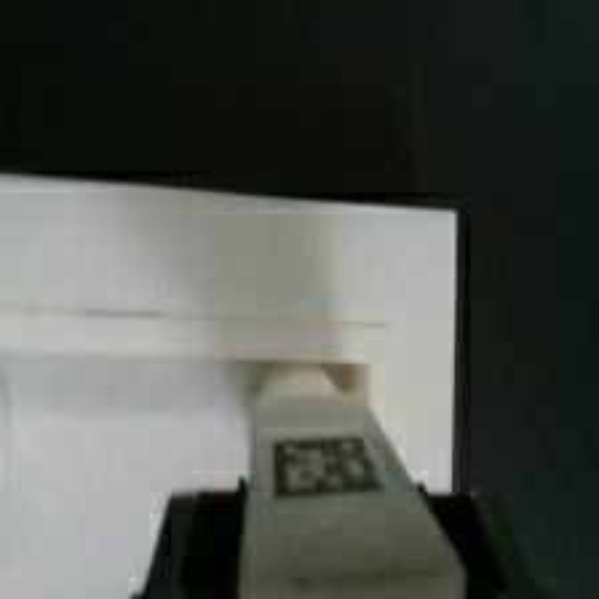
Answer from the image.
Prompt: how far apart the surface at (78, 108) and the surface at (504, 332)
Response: From the surface at (78, 108) to the surface at (504, 332) it is 15.9 centimetres.

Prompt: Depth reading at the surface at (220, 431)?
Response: Seen from the camera, the surface at (220, 431) lies at a depth of 15.0 centimetres.

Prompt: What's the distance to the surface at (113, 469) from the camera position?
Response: The surface at (113, 469) lies at roughly 14.7 centimetres from the camera.

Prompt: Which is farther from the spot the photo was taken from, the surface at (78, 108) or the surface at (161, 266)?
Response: Comparing how far the surface at (78, 108) and the surface at (161, 266) are from the camera, the farther is the surface at (78, 108).

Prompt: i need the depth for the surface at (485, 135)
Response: The image puts the surface at (485, 135) at a depth of 15.7 centimetres.

